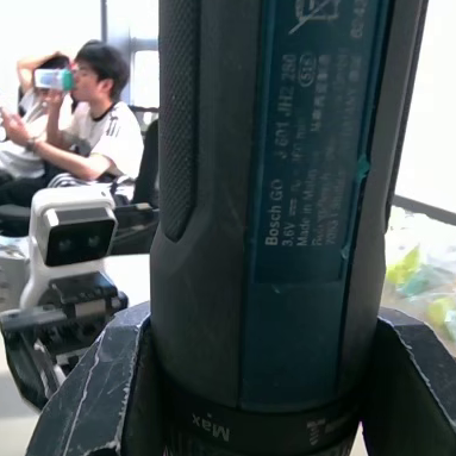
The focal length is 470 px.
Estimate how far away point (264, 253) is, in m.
0.06
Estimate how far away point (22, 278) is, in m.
0.35
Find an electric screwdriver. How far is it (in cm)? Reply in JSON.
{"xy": [288, 73], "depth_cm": 5.5}
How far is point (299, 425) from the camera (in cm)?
7.2
